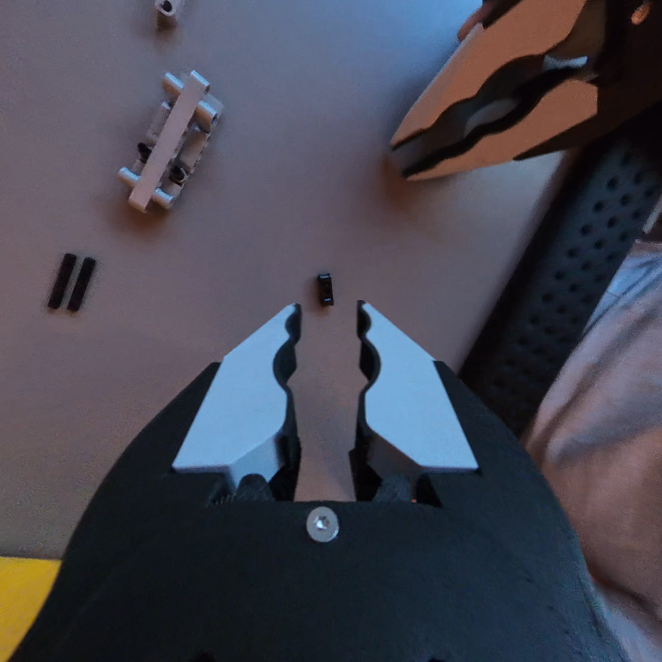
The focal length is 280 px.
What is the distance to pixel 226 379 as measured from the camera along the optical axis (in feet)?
0.287

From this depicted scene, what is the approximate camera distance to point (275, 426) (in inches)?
2.85

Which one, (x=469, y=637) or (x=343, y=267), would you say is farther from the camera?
(x=343, y=267)

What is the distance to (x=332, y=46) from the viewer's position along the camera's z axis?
0.543 ft

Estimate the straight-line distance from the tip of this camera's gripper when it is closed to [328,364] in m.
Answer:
0.075

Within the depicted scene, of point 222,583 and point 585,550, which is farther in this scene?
point 585,550

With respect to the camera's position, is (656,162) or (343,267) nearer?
(343,267)

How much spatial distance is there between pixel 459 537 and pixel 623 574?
0.316 meters

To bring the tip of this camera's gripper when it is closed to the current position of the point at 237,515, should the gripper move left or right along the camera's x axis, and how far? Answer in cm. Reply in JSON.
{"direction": "left", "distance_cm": 1.7}

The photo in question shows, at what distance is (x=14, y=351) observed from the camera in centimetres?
15.3

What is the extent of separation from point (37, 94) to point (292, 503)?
212 mm

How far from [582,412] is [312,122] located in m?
0.334

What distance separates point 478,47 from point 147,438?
21.9 cm

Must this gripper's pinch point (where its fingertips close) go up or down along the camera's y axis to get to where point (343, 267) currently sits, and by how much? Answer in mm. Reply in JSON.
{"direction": "up", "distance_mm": 32}

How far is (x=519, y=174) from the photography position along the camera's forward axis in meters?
0.228

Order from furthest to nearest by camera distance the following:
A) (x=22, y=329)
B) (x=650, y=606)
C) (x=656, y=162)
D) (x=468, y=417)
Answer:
(x=656, y=162) → (x=650, y=606) → (x=22, y=329) → (x=468, y=417)

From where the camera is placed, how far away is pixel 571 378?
0.273 meters

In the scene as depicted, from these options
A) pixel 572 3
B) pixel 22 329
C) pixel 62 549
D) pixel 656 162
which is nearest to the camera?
pixel 572 3

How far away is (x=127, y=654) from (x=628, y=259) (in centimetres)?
42.0

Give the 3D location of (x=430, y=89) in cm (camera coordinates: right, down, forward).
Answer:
(5.6, -13.7, 15.8)

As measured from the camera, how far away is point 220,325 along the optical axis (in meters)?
0.184

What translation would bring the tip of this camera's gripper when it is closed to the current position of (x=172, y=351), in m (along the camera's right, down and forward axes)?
(-0.102, 0.028, 0.026)

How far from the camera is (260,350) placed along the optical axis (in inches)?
3.93

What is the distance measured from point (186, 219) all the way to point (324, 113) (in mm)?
107

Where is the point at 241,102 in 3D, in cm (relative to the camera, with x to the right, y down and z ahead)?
(-5.1, -13.0, 15.8)

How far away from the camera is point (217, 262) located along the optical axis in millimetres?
175

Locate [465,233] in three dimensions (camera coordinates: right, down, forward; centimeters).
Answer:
(11.0, -8.0, 22.6)
